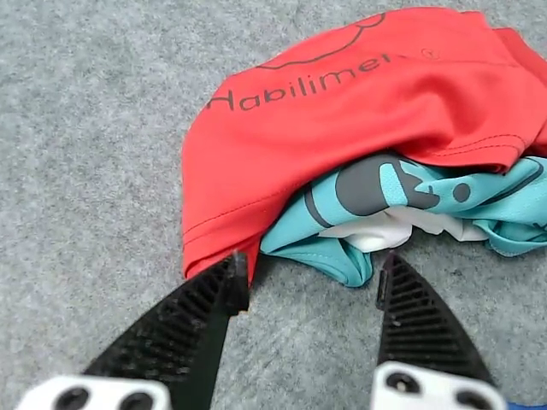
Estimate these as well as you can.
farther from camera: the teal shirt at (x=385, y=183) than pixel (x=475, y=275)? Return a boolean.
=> False
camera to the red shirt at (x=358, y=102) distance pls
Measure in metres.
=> 0.195 metres.
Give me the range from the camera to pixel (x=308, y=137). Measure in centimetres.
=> It's 19.0 centimetres away.
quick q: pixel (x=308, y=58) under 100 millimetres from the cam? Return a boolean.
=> False
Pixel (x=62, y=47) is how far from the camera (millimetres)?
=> 262 millimetres.
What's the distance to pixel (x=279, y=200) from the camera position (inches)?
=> It's 7.2 inches away.
